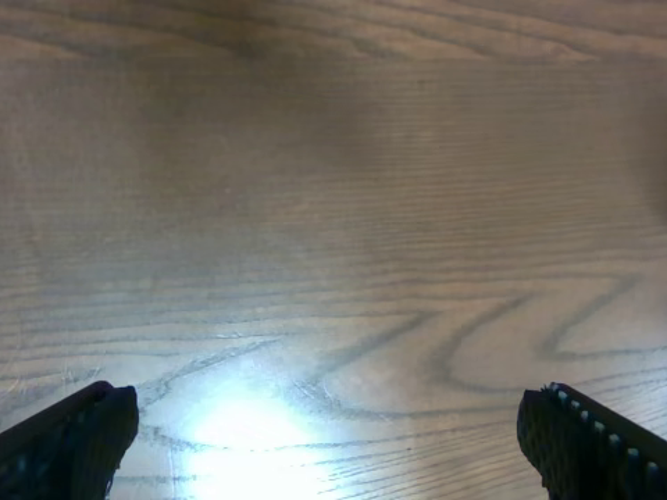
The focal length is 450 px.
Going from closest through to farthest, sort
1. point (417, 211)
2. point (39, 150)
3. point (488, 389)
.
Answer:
point (39, 150)
point (417, 211)
point (488, 389)

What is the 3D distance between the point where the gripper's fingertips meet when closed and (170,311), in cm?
20.4

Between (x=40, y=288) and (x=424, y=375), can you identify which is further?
(x=424, y=375)

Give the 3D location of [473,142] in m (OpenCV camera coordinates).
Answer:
(0.101, -0.078, 0.329)

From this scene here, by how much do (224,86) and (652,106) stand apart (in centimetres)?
34.9

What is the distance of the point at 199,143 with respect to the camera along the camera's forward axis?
27.5cm

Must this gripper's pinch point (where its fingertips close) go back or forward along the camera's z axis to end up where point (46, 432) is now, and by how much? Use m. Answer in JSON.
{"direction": "back", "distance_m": 0.021}

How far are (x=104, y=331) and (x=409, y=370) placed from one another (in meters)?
0.200

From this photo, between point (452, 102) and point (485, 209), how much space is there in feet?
0.266

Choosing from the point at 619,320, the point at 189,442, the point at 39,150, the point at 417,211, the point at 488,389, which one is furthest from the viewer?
the point at 619,320

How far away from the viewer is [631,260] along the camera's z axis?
0.374 metres

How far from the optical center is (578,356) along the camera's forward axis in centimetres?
36.2

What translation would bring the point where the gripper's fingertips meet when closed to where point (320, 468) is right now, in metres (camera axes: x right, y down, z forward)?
(-0.008, 0.114, 0.209)

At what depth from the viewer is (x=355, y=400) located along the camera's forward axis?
30.9 centimetres

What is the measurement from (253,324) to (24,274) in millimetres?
133

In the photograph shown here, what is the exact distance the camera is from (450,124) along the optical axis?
0.323m

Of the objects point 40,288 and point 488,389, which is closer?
point 40,288

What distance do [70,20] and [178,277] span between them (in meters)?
0.158

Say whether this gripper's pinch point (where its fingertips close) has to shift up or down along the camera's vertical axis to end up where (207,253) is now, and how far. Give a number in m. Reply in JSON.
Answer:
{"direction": "up", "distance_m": 0.032}

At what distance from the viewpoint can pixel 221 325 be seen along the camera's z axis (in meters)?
0.282

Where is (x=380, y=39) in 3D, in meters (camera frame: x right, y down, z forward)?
(0.031, -0.143, 0.306)

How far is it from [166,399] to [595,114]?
0.380m

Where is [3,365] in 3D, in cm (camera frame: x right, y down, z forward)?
(-18.5, 6.5, 25.0)

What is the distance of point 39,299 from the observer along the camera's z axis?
25.4 cm

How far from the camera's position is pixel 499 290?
339mm

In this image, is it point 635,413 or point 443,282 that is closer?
point 443,282

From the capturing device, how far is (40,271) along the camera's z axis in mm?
253
